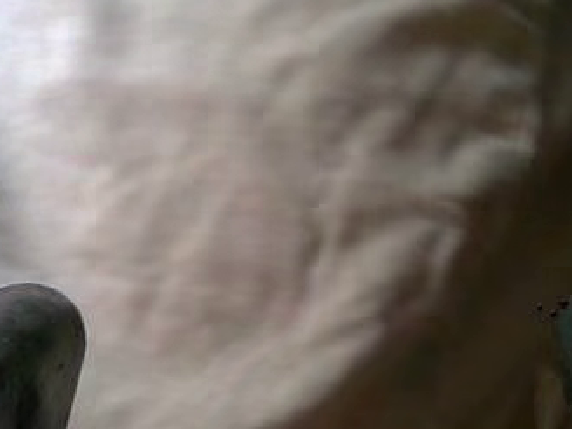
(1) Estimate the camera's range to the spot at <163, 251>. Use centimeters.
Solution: 14.6 cm
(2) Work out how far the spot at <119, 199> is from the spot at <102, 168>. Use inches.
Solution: 0.4 in
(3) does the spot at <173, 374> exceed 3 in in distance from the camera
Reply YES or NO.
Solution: YES
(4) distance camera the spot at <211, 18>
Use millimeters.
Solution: 161 mm
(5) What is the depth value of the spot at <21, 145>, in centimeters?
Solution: 16.5 cm
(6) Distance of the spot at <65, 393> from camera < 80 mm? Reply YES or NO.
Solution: NO
